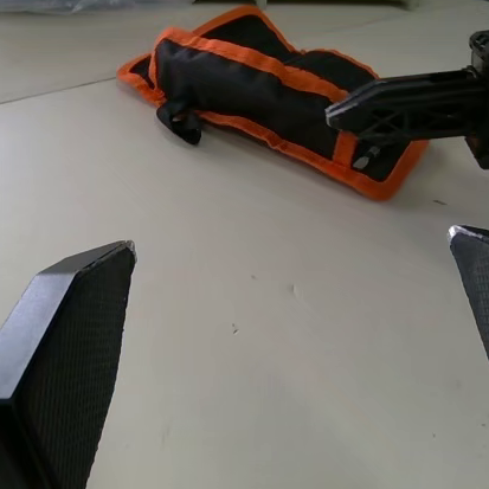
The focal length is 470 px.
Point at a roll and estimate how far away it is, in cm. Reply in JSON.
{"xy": [249, 87], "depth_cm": 27.1}
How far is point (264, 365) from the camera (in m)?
0.172
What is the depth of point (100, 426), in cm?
7.8
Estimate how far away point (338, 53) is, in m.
0.302
